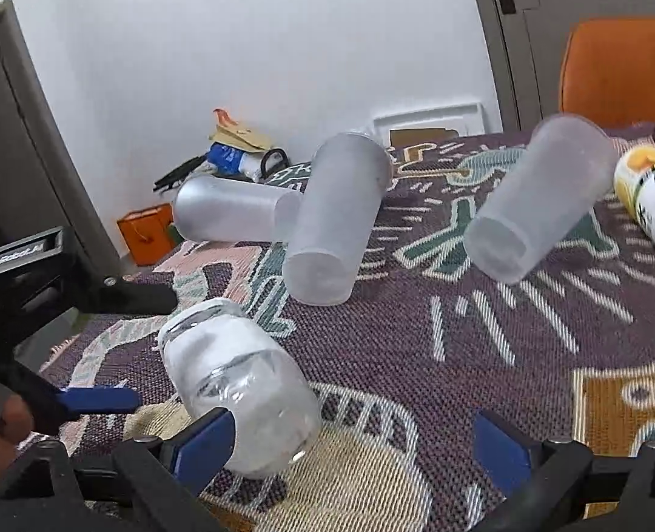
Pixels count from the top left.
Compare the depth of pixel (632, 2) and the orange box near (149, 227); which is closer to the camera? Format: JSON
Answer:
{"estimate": "pixel (632, 2)"}
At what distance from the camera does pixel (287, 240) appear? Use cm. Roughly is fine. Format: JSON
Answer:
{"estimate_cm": 45}
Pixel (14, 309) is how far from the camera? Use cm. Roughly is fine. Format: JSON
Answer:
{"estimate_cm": 17}
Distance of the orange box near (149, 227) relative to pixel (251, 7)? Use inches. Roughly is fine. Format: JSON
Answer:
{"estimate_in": 54}
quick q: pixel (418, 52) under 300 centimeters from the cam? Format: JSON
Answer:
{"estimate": true}
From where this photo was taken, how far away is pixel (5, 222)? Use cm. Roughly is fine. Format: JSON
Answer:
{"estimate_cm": 267}
